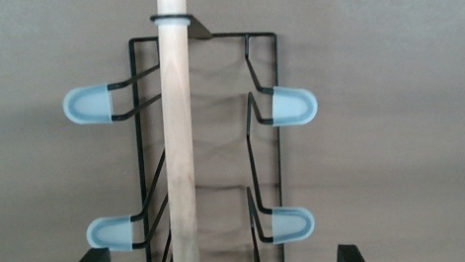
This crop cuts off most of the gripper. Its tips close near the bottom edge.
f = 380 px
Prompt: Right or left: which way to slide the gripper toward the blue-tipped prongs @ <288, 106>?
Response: right

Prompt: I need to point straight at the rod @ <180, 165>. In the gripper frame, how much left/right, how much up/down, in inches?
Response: left: 0.9 inches and up: 1.4 inches

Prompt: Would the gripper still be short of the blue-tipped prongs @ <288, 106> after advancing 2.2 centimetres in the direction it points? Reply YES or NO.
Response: YES

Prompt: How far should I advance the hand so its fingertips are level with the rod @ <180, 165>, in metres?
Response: about 0.018 metres

